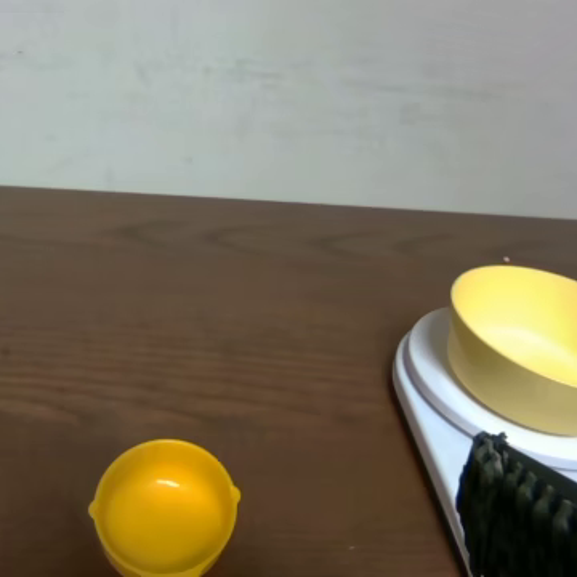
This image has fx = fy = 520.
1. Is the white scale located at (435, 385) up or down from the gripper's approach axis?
Down.
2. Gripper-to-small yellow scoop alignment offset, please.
Left 2.8 cm / down 14.3 cm.
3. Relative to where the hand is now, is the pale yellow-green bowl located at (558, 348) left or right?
Right.
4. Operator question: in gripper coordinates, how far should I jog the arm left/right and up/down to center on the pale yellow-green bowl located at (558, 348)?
Right 22.1 cm / down 11.2 cm.
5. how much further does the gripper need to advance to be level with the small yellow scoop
11.6 cm.
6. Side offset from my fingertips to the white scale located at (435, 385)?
Right 13.0 cm.
